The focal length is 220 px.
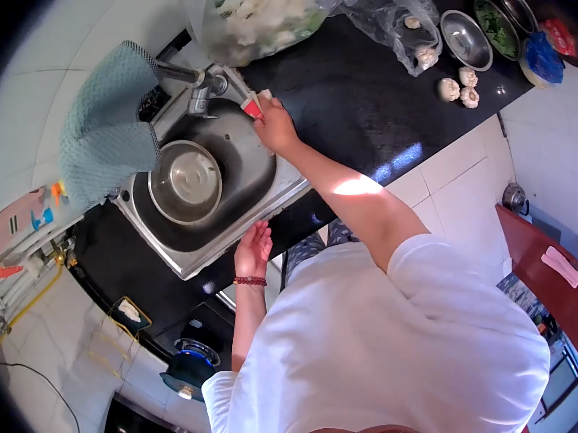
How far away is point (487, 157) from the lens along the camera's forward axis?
106.0cm

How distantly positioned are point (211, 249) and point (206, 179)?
0.715 feet

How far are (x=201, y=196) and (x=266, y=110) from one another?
36.7 cm

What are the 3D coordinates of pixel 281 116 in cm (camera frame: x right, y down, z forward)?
(-1.6, -18.6, 38.6)

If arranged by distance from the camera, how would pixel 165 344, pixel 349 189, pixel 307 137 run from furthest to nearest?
pixel 165 344 → pixel 307 137 → pixel 349 189

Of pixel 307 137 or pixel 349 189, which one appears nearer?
pixel 349 189

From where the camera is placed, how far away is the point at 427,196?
1239 mm

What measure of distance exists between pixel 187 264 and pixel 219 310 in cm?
21.9

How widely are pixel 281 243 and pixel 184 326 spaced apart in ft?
2.089

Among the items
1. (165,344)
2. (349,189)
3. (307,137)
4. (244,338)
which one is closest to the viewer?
(349,189)

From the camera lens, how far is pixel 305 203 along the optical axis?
21.47 inches

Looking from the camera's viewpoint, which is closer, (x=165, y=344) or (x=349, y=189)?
(x=349, y=189)

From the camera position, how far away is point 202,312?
0.734m

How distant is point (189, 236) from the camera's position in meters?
0.708

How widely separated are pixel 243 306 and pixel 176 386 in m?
0.676

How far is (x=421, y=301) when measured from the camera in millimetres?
168

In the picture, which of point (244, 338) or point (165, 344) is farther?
point (165, 344)

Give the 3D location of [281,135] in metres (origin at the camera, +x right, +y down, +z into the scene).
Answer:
(-0.014, -0.142, 0.373)

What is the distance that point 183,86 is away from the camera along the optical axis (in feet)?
1.396

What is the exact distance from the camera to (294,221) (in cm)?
56.0

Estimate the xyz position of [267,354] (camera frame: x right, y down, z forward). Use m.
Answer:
(-0.032, 0.183, 0.253)

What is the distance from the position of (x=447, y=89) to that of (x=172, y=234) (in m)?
0.938

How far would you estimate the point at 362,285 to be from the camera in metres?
0.261
